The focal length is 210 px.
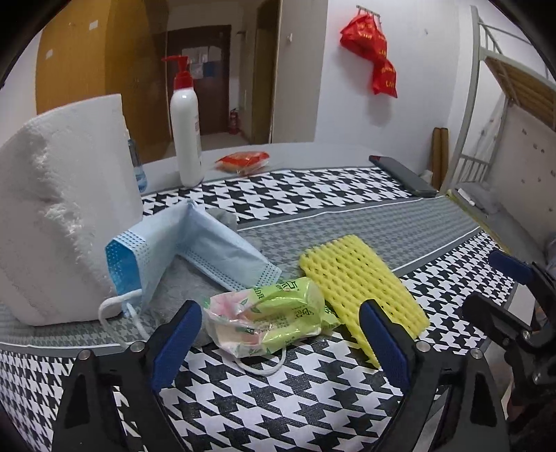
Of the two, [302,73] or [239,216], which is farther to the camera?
[302,73]

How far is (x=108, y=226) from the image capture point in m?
0.133

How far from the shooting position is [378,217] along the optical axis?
26.0cm

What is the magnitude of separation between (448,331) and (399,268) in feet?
0.279

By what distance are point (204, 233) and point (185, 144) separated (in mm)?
174

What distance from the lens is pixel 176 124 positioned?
0.745ft

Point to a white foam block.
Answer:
(62, 208)

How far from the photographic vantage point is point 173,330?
78 millimetres

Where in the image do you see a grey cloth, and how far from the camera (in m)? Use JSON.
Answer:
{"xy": [187, 288], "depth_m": 0.150}

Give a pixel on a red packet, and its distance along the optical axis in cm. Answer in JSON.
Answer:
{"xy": [243, 160], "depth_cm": 31.9}

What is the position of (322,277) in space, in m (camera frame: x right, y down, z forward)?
(0.034, 0.028, 0.166)

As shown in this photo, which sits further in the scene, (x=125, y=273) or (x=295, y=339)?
(x=295, y=339)

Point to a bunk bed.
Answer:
[503,104]

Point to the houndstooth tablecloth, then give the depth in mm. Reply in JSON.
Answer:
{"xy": [295, 399], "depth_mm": 108}

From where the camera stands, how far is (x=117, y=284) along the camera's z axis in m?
0.077

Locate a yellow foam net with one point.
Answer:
[354, 282]

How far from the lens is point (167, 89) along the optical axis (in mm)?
2426

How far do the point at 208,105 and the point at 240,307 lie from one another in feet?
12.482

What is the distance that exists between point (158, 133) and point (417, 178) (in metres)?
2.844

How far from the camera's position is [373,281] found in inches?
6.35

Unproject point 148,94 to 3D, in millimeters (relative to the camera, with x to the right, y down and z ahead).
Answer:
(-1403, -1591, 1557)

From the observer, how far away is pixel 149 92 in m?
1.581

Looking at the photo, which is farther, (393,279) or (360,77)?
(360,77)
